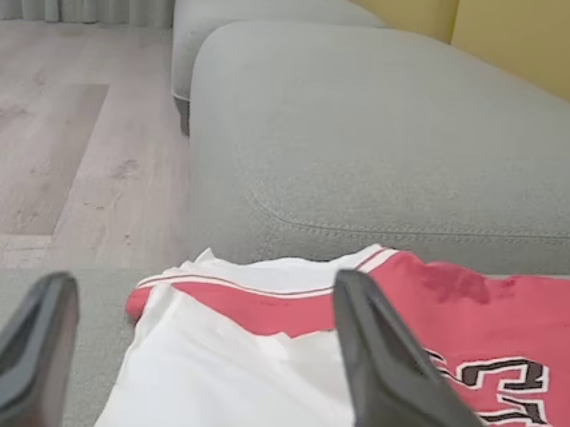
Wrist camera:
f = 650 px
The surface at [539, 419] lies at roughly 27.5 cm from the camera.
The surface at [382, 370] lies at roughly 8.3 cm from the camera.
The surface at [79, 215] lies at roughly 127.8 cm from the camera.
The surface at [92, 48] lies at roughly 277.2 cm from the camera.
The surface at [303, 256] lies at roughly 56.5 cm from the camera.
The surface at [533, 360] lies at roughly 31.9 cm from the camera.
